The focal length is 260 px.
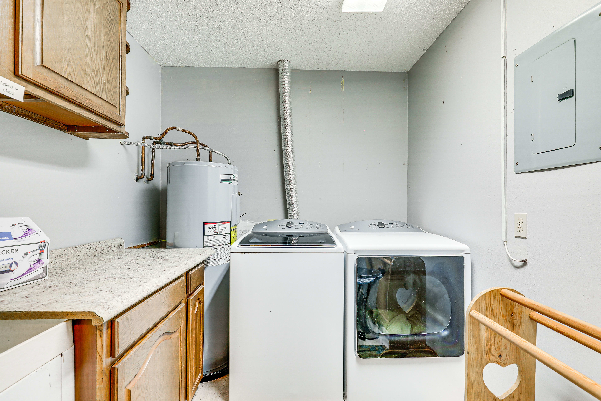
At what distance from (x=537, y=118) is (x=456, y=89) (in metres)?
0.67

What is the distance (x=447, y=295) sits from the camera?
1.46 metres

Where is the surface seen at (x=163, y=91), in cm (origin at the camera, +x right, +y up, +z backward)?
(-114, 91, -220)

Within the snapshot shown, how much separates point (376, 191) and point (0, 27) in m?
2.19

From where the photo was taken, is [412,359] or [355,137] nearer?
[412,359]

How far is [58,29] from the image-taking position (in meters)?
0.88

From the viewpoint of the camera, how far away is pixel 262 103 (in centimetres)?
223

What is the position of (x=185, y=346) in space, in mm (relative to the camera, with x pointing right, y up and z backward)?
(-582, -735, -1331)

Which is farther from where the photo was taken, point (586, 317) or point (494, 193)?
point (494, 193)

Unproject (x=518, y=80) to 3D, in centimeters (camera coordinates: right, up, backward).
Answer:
(95, 52, -114)

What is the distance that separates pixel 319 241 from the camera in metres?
1.59

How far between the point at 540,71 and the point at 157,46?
224 centimetres

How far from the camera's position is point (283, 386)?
1.43 meters

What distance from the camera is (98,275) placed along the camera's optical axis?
1.03 m

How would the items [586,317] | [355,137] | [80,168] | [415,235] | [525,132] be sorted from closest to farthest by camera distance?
[586,317], [525,132], [80,168], [415,235], [355,137]

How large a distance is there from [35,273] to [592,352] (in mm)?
1908

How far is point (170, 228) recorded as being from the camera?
166 cm

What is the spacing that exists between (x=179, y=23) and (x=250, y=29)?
1.45ft

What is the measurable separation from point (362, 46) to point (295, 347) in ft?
6.67

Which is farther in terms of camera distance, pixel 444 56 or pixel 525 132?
pixel 444 56

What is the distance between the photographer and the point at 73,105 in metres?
0.97

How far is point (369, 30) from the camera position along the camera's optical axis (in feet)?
5.69

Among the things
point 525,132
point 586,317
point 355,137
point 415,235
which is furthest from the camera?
point 355,137
